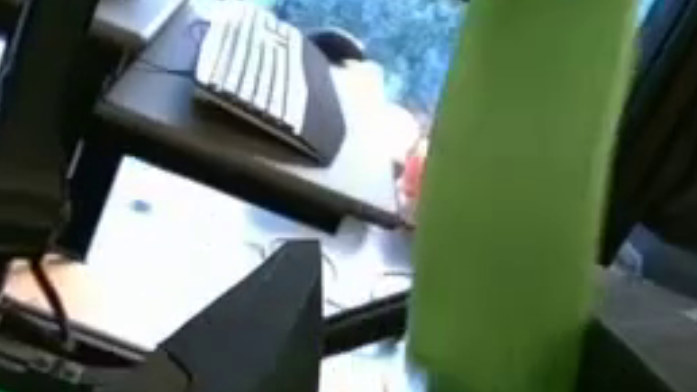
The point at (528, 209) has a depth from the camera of eighty-two millimetres.
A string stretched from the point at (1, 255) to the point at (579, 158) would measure five hundred thirty-eight millimetres.
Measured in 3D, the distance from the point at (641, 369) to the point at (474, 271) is eighteen millimetres.
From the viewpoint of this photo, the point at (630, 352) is seventy-five millimetres away.
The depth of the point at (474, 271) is eighty-five millimetres.
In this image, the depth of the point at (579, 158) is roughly eighty-one millimetres.
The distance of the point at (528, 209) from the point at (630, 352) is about sixteen millimetres.
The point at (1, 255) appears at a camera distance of five hundred fifty-nine millimetres.
